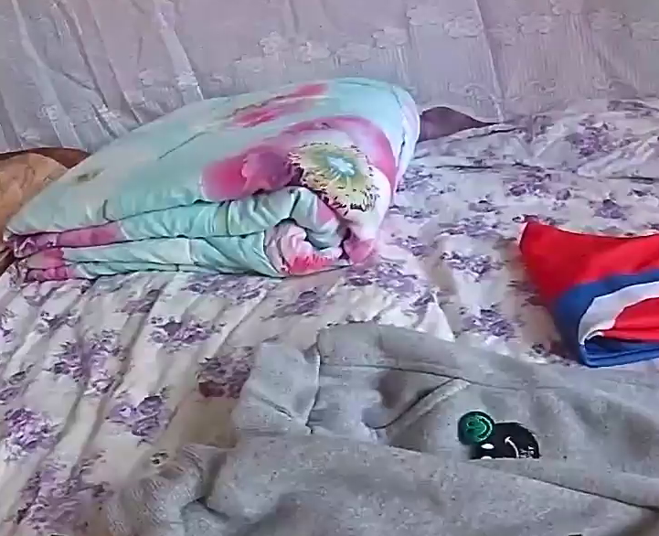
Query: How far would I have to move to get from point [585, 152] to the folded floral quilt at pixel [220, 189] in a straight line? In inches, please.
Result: 19.8 in
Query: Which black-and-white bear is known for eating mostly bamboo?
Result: The giant panda eats mostly bamboo.
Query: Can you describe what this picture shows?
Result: A folded floral quilt, a grey garment with smiley-face patches and a folded red, blue and white fabric item lie on a purple-and-white floral bedspread, with a pale lacy curtain behind.
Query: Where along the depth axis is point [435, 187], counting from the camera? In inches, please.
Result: 28.9 in
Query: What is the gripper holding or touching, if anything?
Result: No gripper is clearly visible, and nothing can be seen being held.
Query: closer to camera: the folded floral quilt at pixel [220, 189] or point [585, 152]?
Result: the folded floral quilt at pixel [220, 189]
